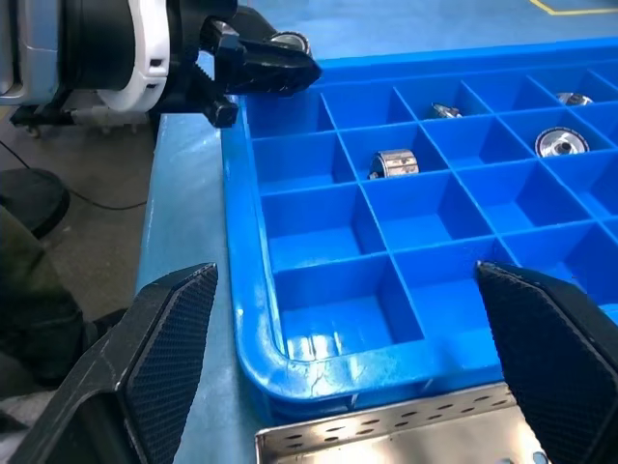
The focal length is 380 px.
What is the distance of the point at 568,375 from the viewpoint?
0.067m

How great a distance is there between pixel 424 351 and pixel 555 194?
158 mm

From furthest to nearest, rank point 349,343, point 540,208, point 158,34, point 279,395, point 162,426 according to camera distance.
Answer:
point 540,208 → point 349,343 → point 158,34 → point 279,395 → point 162,426

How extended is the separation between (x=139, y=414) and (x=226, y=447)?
0.124m

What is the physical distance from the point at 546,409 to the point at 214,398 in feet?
0.476

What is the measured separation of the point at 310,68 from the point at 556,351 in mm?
187

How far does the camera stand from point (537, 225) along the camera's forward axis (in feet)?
0.791

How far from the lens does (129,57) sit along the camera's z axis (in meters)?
0.154

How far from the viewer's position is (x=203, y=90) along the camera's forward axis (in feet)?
0.576

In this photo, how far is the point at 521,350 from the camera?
8.2 cm

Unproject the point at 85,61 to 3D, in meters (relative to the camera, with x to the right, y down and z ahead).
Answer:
(-0.085, -0.066, 0.148)

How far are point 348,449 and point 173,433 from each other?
4.36 inches

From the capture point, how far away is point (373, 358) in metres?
0.128

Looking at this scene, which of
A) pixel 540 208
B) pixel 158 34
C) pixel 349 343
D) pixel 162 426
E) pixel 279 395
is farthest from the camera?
pixel 540 208

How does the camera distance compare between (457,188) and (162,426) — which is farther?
(457,188)

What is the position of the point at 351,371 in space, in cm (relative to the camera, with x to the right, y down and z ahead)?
(1.5, 4.6, 12.4)

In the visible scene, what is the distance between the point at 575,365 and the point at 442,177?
0.578ft

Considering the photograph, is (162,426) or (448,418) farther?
(448,418)

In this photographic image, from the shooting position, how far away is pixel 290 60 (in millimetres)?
205

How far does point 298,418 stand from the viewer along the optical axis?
0.133 m

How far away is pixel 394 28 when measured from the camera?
1.592 ft

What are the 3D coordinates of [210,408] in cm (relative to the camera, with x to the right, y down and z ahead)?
(-4.3, 8.2, 17.6)

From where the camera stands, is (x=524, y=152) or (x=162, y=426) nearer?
(x=162, y=426)
